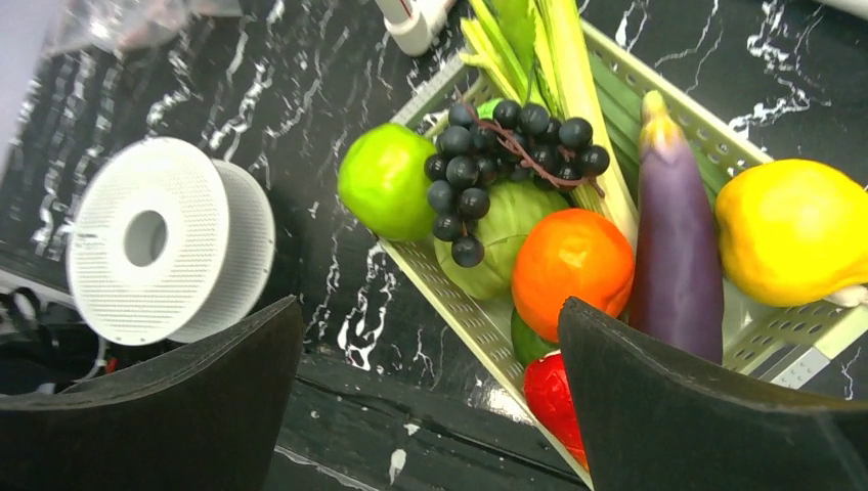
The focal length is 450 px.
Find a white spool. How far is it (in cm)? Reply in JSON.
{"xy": [170, 251], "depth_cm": 40.4}
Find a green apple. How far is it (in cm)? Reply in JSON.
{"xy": [384, 183], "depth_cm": 27.5}
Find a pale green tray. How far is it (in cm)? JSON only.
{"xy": [815, 329], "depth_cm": 24.9}
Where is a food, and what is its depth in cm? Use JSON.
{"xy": [677, 306], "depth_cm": 23.7}
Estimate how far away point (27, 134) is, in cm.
59.8
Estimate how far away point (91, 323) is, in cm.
41.7
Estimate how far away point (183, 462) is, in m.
0.08
